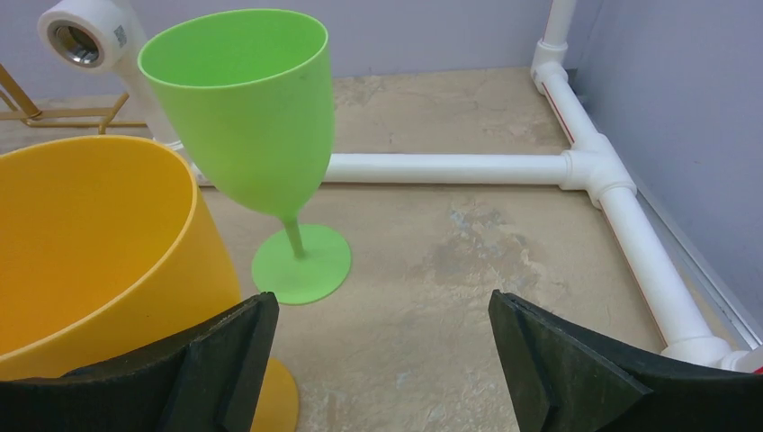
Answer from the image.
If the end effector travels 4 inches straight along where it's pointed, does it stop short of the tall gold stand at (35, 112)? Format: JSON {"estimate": true}
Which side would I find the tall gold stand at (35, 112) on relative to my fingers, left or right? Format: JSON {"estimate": "left"}
